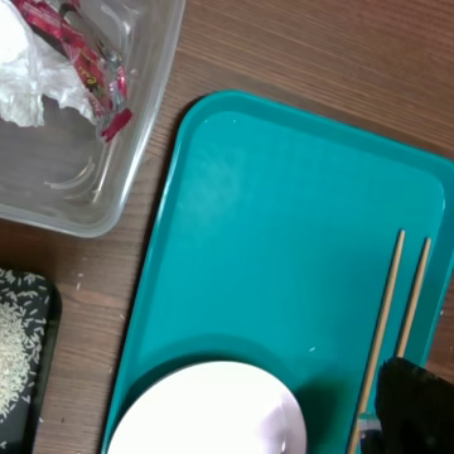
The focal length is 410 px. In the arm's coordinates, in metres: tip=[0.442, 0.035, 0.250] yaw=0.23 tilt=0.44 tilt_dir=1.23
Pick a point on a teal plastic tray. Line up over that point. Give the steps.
Teal plastic tray: at (291, 197)
Going straight down, the gripper lands at: (106, 240)
Gap right in the image ≈ 0.167 m
Gap up in the image ≈ 0.037 m
Image right, in the arm's axes = (cos(yaw), sin(yaw)) = (cos(0.23), sin(0.23)) = (0.974, 0.228)
Image up, in the arm's axes = (-sin(yaw), cos(yaw)) = (-0.228, 0.974)
Move = gap right × image right + gap up × image up = 0.167 × (0.974, 0.228) + 0.037 × (-0.228, 0.974) = (0.154, 0.074) m
Goal = tip + move = (0.442, 0.035) + (0.154, 0.074) = (0.596, 0.109) m
Distance to move = √(0.154² + 0.074²) = 0.171 m
Lined up already (within 0.02 m)? 0.171 ≥ 0.02, so no
